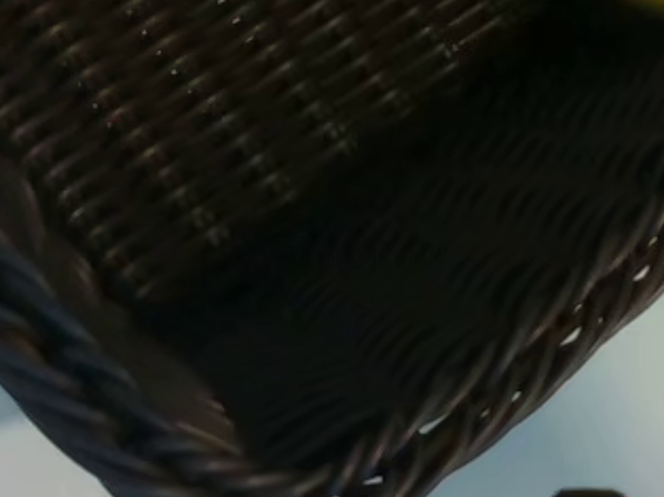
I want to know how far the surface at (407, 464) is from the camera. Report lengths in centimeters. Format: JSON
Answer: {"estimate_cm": 19.4}
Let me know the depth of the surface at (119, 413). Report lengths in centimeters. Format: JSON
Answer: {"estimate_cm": 17.9}
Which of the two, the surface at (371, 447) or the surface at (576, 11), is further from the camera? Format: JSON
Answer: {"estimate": "surface at (576, 11)"}
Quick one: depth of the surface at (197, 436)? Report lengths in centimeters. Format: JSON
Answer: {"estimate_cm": 18.4}
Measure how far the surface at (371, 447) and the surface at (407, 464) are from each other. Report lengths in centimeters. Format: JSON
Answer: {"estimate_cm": 0.7}
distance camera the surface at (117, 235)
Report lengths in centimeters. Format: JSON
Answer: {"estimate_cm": 25.6}
